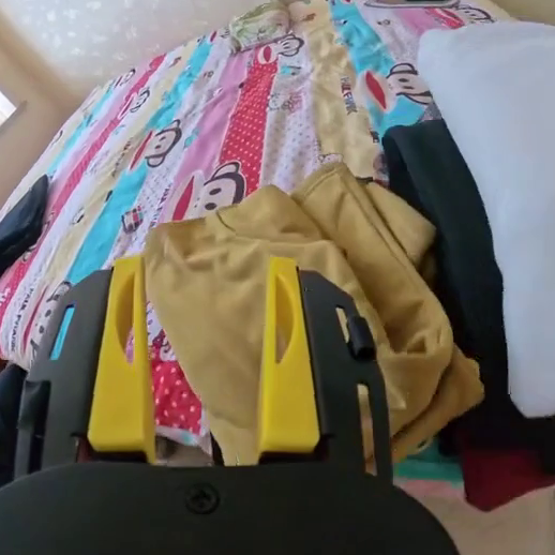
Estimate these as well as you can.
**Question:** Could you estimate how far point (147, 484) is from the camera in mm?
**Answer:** 43 mm

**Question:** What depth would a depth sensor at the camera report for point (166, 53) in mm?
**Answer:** 1364 mm

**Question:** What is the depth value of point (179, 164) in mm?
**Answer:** 702 mm

